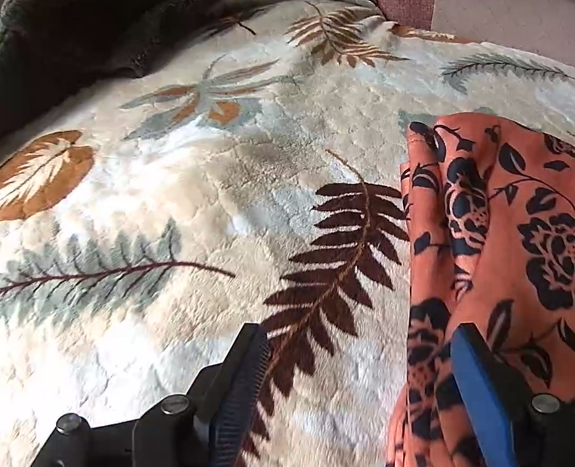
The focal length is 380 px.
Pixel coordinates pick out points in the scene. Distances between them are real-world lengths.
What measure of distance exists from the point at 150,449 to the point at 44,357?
167 millimetres

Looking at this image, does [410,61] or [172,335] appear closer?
[172,335]

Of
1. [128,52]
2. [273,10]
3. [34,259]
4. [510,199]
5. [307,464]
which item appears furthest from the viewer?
[273,10]

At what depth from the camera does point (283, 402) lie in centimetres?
16.6

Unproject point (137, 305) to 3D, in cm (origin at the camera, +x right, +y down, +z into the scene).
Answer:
(-8.6, 4.0, 20.0)

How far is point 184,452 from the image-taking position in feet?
0.223

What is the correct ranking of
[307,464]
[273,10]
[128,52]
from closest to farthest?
[307,464]
[128,52]
[273,10]

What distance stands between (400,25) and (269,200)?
1.400 feet

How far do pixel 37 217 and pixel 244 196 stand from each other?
0.562 feet

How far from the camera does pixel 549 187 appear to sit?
0.609 ft

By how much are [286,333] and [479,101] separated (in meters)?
0.298

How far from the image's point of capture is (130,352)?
182 mm

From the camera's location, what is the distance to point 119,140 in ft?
0.955

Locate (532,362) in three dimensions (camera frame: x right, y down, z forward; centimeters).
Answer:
(10.2, 5.6, 12.9)

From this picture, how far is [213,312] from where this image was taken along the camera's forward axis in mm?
194

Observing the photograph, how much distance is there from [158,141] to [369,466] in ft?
0.880

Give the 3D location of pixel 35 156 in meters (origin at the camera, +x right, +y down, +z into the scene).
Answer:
(-0.242, -0.069, 0.293)

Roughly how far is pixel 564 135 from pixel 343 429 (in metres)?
0.343

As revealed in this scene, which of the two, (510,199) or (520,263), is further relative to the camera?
(510,199)

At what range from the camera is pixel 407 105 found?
0.319 meters

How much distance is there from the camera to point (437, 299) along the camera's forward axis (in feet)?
0.529

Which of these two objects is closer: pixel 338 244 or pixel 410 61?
pixel 338 244

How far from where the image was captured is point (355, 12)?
44.4 centimetres
